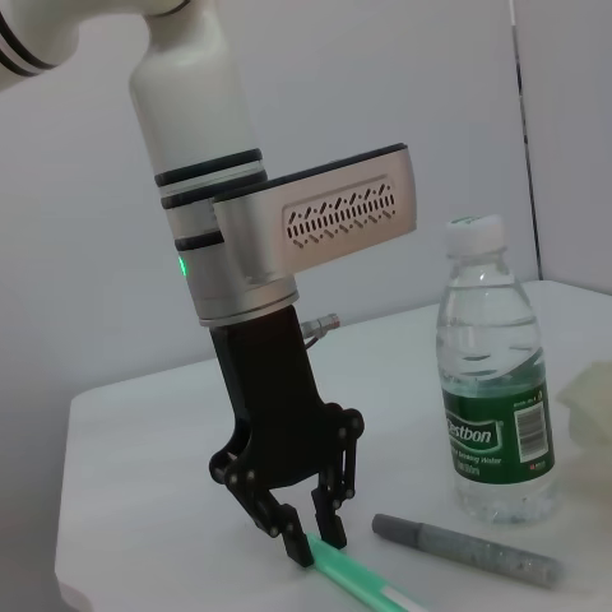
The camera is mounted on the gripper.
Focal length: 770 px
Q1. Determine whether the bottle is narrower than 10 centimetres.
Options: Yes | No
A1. Yes

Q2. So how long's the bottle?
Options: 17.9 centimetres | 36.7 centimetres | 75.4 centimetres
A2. 17.9 centimetres

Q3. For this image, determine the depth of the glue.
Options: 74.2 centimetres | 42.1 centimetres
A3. 42.1 centimetres

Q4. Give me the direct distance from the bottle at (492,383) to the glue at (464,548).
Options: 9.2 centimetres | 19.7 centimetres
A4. 9.2 centimetres

